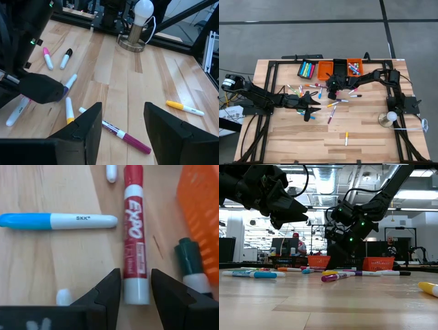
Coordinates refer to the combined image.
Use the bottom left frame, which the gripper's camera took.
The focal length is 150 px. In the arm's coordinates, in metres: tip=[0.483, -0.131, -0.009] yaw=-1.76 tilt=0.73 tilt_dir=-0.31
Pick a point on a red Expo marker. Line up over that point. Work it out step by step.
Red Expo marker: pixel (134, 234)
Spot straight below the gripper: (135, 273)
Offset right in the picture ≈ -0.003 m
Offset up in the picture ≈ 0.024 m
Picture right, in the arm's axes = (cos(yaw), sin(yaw)) = (cos(-1.76), sin(-1.76)) = (-0.188, -0.982)
Picture up, in the arm's axes = (-sin(yaw), cos(yaw)) = (0.982, -0.188)
Move = offset right × picture right + offset up × picture up = -0.003 × (-0.188, -0.982) + 0.024 × (0.982, -0.188) = (0.024, -0.002) m
Goal = tip + move = (0.483, -0.131) + (0.024, -0.002) = (0.507, -0.133) m
Distance to move = √(0.024² + (-0.002)²) = 0.024 m
Lined up before moving (within 0.02 m)? 0.024 ≥ 0.02, so no
